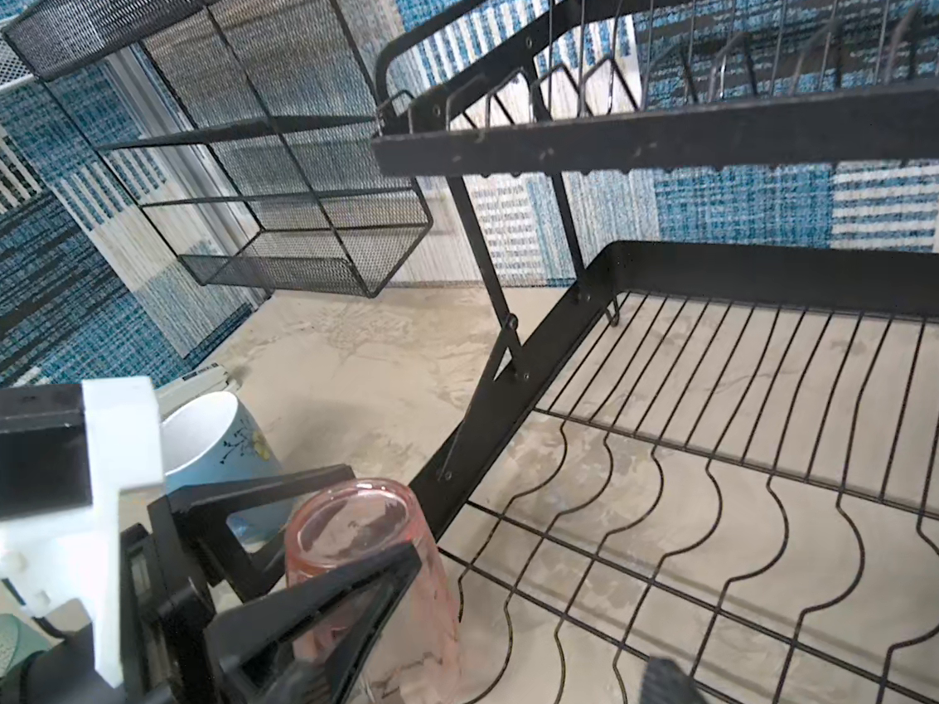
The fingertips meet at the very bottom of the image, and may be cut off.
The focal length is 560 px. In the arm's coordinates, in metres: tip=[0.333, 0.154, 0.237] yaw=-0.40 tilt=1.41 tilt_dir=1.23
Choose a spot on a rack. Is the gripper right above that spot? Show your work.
Rack: pixel (731, 478)
Going straight down, the gripper lands: below the picture
Offset right in the picture ≈ 0.097 m
Offset up in the picture ≈ 0.208 m
Picture right, in the arm's axes = (cos(yaw), sin(yaw)) = (cos(-0.40), sin(-0.40)) = (0.921, -0.389)
Picture up, in the arm's axes = (-sin(yaw), cos(yaw)) = (0.389, 0.921)
Move = offset right · picture right + offset up · picture up = 0.097 · (0.921, -0.389) + 0.208 · (0.389, 0.921) = (0.170, 0.154) m
Target = tip + move = (0.333, 0.154) + (0.170, 0.154) = (0.503, 0.308) m
Length of the move = √(0.170² + 0.154²) = 0.229 m
Lined up (within 0.02 m)? 0.229 ≥ 0.02, so no
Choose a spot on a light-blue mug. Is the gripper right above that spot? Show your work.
Light-blue mug: pixel (205, 454)
Going straight down, the gripper lands: below the picture
Offset right in the picture ≈ -0.254 m
Offset up in the picture ≈ 0.248 m
Picture right, in the arm's axes = (cos(yaw), sin(yaw)) = (cos(-0.40), sin(-0.40)) = (0.921, -0.389)
Picture up, in the arm's axes = (-sin(yaw), cos(yaw)) = (0.389, 0.921)
Move = offset right · picture right + offset up · picture up = -0.254 · (0.921, -0.389) + 0.248 · (0.389, 0.921) = (-0.137, 0.327) m
Target = tip + move = (0.333, 0.154) + (-0.137, 0.327) = (0.196, 0.481) m
Length of the move = √((-0.137)² + 0.327²) = 0.355 m
Lined up (within 0.02 m)? 0.355 ≥ 0.02, so no
